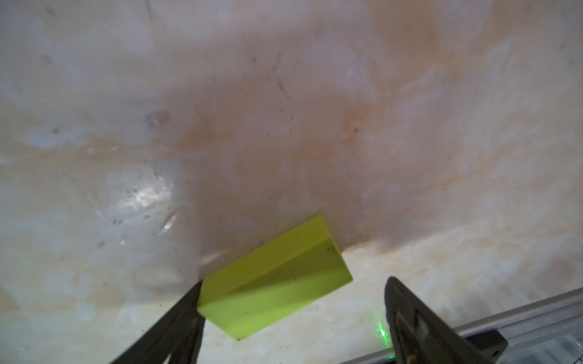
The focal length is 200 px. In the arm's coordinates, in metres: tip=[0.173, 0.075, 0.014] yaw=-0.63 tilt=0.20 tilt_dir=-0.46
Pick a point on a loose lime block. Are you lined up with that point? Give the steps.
Loose lime block: pixel (267, 283)
Spot straight below the gripper: (293, 296)
Offset right in the image: about -0.011 m
Offset up in the image: about 0.014 m
Image right, in the arm's axes = (cos(yaw), sin(yaw)) = (cos(-0.63), sin(-0.63)) = (0.808, -0.589)
Image up, in the arm's axes = (-sin(yaw), cos(yaw)) = (0.589, 0.808)
Move = offset right * image right + offset up * image up = -0.011 * (0.808, -0.589) + 0.014 * (0.589, 0.808) = (-0.001, 0.018) m
New position = tip + move = (0.173, 0.075) + (-0.001, 0.018) = (0.172, 0.093) m
Length of the move = sqrt((-0.001)^2 + 0.018^2) = 0.018 m
Lined up (within 0.02 m)? 0.018 < 0.02, so yes
